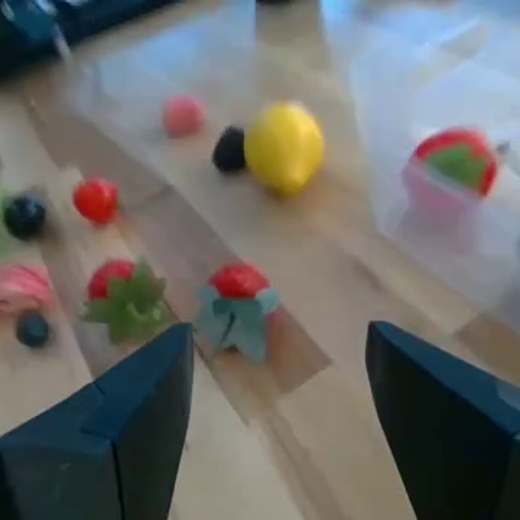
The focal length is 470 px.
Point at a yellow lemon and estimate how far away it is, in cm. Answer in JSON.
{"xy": [285, 142], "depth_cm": 23.9}
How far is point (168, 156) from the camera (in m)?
0.310
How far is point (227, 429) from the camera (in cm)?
18.1
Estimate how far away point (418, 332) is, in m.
0.192
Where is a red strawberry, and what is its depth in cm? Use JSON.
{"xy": [237, 280], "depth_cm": 18.9}
